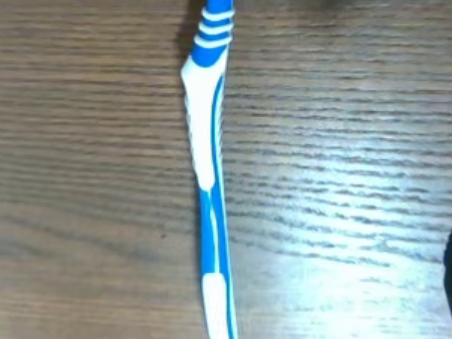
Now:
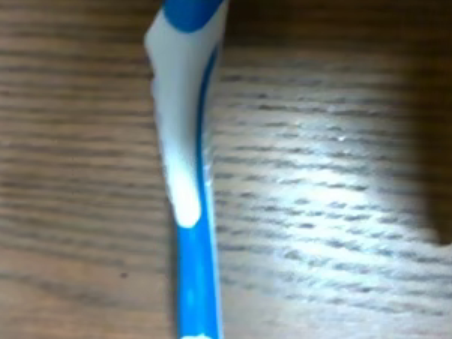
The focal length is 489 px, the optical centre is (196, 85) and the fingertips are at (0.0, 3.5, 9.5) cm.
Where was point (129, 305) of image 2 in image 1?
[167, 260]
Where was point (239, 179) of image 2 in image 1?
[239, 163]
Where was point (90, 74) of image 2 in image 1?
[144, 94]
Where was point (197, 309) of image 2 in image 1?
[214, 264]
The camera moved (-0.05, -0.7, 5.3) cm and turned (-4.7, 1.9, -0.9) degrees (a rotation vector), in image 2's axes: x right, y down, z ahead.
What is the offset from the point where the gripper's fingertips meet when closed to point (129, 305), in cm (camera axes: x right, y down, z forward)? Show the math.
Same point in image 1: (167, 260)
Lens distortion: small
Corrected for the turn = (167, 260) rotated by (4.7, -1.9, 0.9) degrees = (149, 216)
Shift in y = 216 - 305 = -89 px
Pixels from centre = 216 - 85 = 131 px
Depth = (focal length * move down - pixels from centre * move ahead) / shift = (489 * (-0.7) - 131 * 5.3) / (-89) = (-342.3 - 694.3) / (-89) = -1036.6 / (-89) = 11.6 cm
Right of the camera = (x - centre x) * depth / focal length = (129 - 196) * 11.6 / 489 = -1.6 cm
Down from the camera = (y - centre y) * depth / focal length = (305 - 85) * 11.6 / 489 = 5.2 cm
Offset = (right, down, depth) - fingertips = (-1.6, 5.2, 11.6) - (0.0, 3.5, 9.5) = (-1.6, 1.7, 2.1) cm
Is that point where the fingertips would close? no
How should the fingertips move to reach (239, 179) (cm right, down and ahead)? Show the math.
Same point in image 1: (239, 163)
Lens distortion: small
Corrected for the turn = (239, 163) rotated by (4.7, -1.9, 0.9) degrees = (221, 123)
Shift in y = 123 - 179 = -56 px
Pixels from centre = 123 - 85 = 38 px
Depth = (focal length * move down - pixels from centre * move ahead) / shift = (489 * (-0.7) - 38 * 5.3) / (-56) = (-342.3 - 201.4) / (-56) = -543.7 / (-56) = 9.7 cm
Right of the camera = (x - centre x) * depth / focal length = (239 - 196) * 9.7 / 489 = 0.9 cm
Down from the camera = (y - centre y) * depth / focal length = (179 - 85) * 9.7 / 489 = 1.9 cm
Offset = (right, down, depth) - fingertips = (0.9, 1.9, 9.7) - (0.0, 3.5, 9.5) = (0.9, -1.6, 0.2) cm
Is that point where the fingertips would close? maybe
